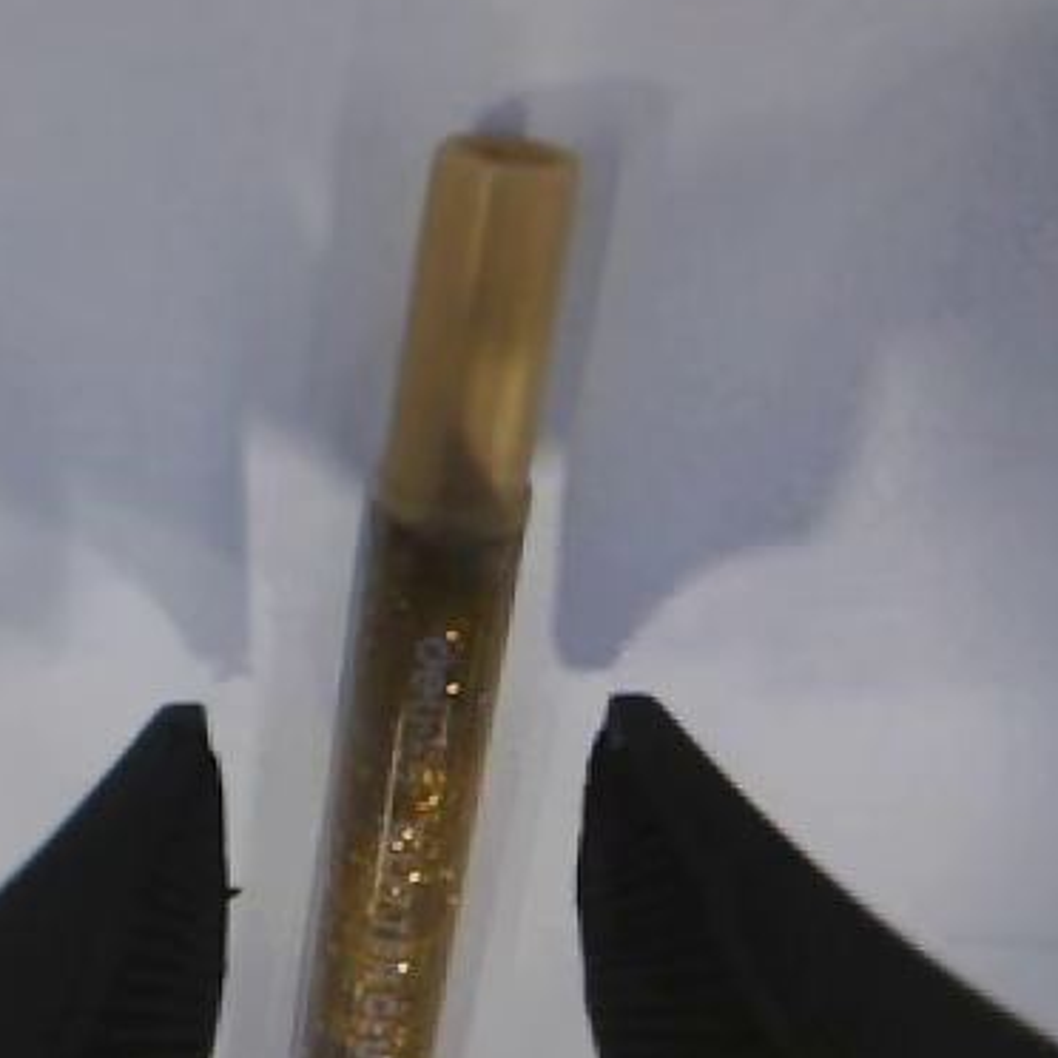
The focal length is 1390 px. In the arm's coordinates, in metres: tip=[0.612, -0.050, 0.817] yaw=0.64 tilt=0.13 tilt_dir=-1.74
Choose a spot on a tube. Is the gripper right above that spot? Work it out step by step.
Tube: at (430, 675)
Spot straight below the gripper: (398, 698)
Offset right in the image ≈ 0.003 m
Offset up in the image ≈ 0.002 m
Image right, in the arm's axes = (cos(yaw), sin(yaw)) = (cos(0.64), sin(0.64)) = (0.802, 0.597)
Image up, in the arm's axes = (-sin(yaw), cos(yaw)) = (-0.597, 0.802)
Move = offset right · image right + offset up · image up = 0.003 · (0.802, 0.597) + 0.002 · (-0.597, 0.802) = (0.001, 0.003) m
Goal = tip + move = (0.612, -0.050) + (0.001, 0.003) = (0.613, -0.047) m
Length of the move = √(0.001² + 0.003²) = 0.003 m
Lined up (within 0.02 m)? 0.003 < 0.02, so yes
